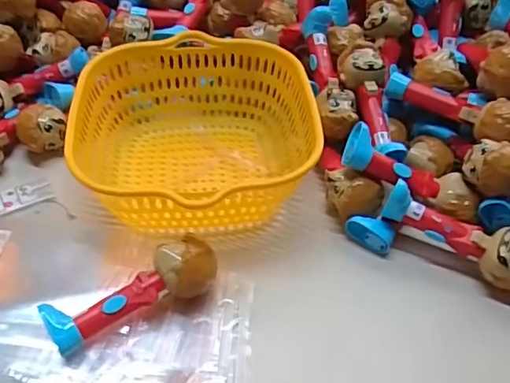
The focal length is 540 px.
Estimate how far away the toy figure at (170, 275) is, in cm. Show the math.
Edges: (46, 331), (215, 253)
Real size ~ 13.1 cm
Size in pixels = sqrt((215 - 46)**2 + (331 - 253)**2) = 186 px
Depth = focal length * real size / size in pixels = 540 * 13.1 / 186 = 38.0 cm
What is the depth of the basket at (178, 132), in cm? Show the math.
Edges: (65, 135), (323, 135)
Real size ~ 22.3 cm
Size in pixels = 323 - 65 = 258 px
Depth = focal length * real size / size in pixels = 540 * 22.3 / 258 = 46.7 cm
